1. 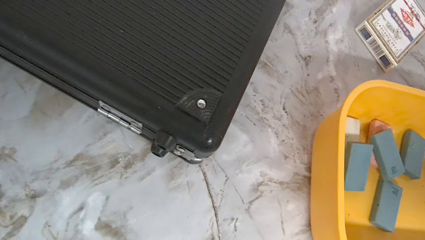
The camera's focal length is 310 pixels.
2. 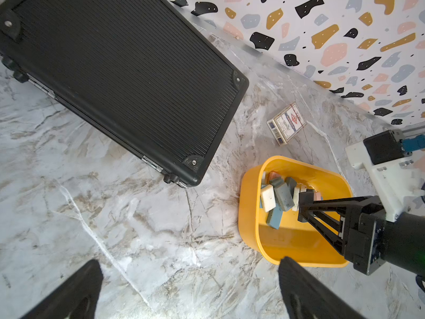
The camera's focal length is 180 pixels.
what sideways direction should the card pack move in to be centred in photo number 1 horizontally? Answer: left
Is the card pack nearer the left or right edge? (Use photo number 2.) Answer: right
